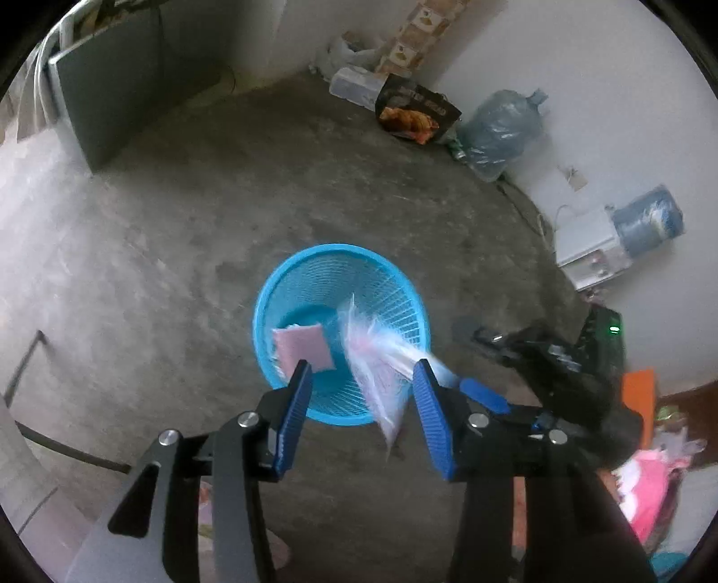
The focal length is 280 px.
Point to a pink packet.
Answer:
(303, 348)

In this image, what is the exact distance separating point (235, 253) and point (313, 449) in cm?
42.4

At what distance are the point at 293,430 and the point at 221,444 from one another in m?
0.026

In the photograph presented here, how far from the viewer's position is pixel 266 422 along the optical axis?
0.260 feet

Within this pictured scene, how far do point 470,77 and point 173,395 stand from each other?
4.847 ft

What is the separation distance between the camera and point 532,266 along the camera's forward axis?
977 millimetres

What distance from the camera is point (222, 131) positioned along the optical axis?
597 millimetres

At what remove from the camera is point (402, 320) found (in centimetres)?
43.4

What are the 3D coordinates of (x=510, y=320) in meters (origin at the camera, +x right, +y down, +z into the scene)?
(0.498, 0.063, 0.805)

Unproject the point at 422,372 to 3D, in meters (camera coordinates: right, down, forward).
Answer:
(0.027, 0.030, 0.111)

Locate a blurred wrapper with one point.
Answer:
(381,359)

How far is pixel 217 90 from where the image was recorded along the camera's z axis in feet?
2.078

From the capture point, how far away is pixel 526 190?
3.839 feet

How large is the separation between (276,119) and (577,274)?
1.505 meters

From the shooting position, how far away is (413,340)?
1.344 ft

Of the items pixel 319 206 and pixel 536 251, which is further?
pixel 536 251

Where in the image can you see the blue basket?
[269, 314]

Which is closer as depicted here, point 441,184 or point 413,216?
point 413,216

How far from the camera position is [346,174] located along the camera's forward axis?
2.330 ft

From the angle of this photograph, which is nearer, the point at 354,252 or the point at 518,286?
the point at 354,252

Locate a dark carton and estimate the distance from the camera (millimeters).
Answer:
[417, 115], 762 millimeters
